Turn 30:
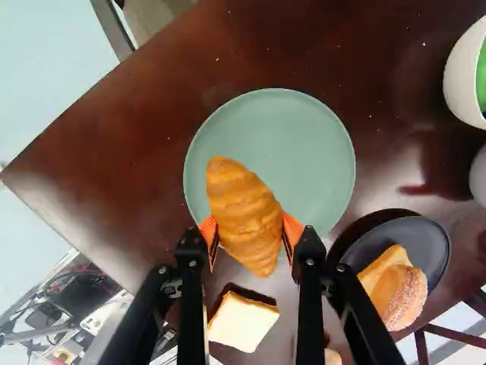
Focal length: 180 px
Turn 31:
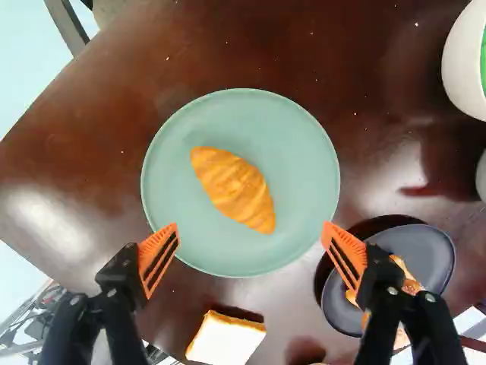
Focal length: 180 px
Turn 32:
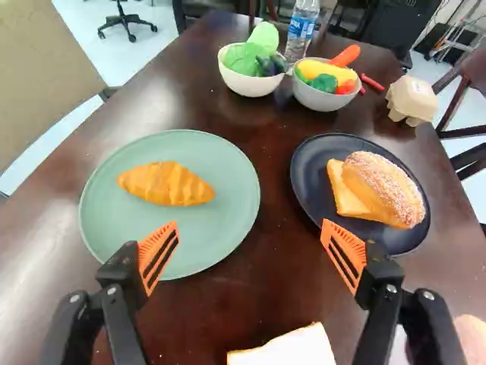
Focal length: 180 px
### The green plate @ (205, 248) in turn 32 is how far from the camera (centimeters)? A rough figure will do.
25 centimetres

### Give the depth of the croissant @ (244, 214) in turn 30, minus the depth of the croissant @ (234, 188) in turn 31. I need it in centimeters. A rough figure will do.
-5 centimetres

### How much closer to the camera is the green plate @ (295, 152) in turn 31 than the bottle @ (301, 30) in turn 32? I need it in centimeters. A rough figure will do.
20 centimetres

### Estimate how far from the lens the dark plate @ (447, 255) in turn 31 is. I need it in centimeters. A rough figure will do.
32 centimetres

